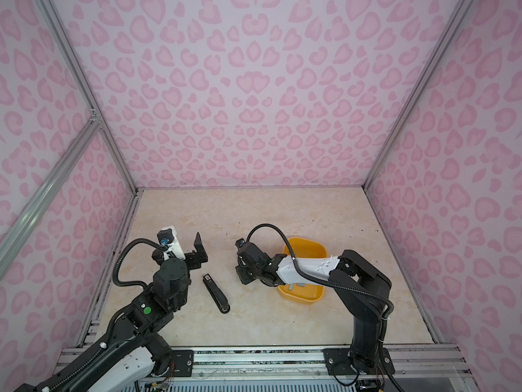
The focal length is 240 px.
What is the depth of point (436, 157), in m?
0.85
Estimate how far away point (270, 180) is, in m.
1.24
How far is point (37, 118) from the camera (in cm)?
69.5
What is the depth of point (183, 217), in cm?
112.2
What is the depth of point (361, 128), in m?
1.03
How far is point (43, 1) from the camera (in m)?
0.68
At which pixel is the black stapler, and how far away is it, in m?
(219, 298), 0.858 m
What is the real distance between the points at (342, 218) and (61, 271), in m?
1.10
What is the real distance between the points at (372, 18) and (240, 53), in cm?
41.7
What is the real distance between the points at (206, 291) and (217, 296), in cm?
5.3
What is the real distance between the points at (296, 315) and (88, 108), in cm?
106.2
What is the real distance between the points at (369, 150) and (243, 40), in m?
0.72
